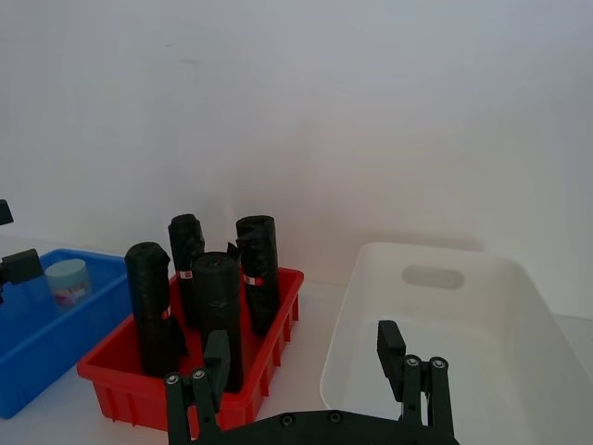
Let me know the depth of the spot at (x=566, y=279).

around 51.0 centimeters

How far is it from the spot at (x=349, y=289) over to the spot at (x=52, y=381)?

around 35.7 centimeters

The spot at (x=313, y=369) is how far from the spot at (x=566, y=279)?

around 38.0 centimeters

